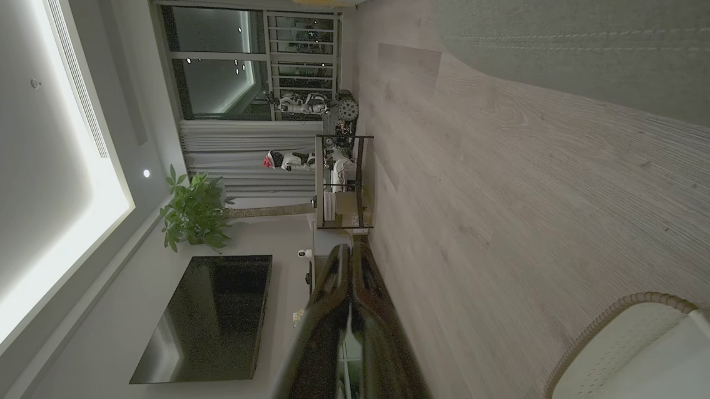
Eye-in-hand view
### Check whether the distance from the camera to point x=47, y=356 exceeds 30 in. Answer yes or no.
Yes

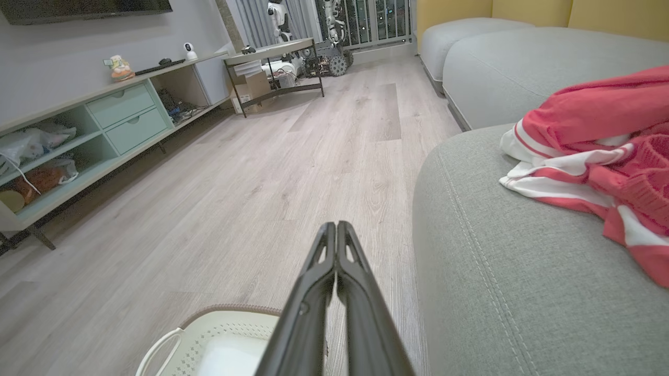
### Check whether the distance from the camera to point x=214, y=356 exceeds 10 in. Answer yes or no.
Yes

